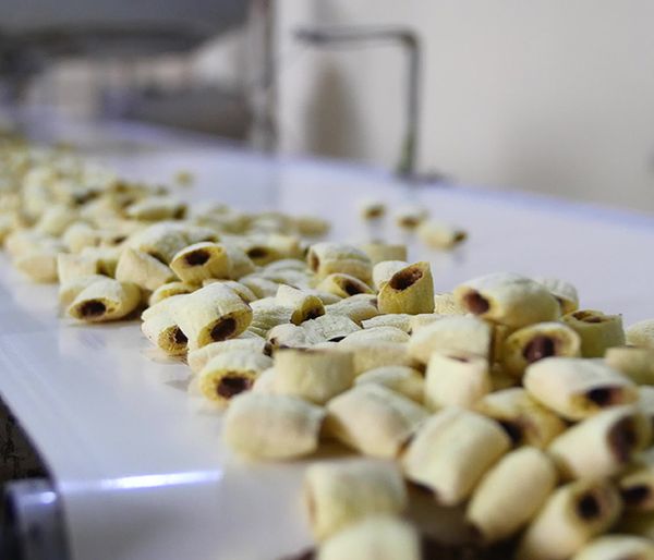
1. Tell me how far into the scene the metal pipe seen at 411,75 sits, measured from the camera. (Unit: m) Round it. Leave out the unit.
1.2
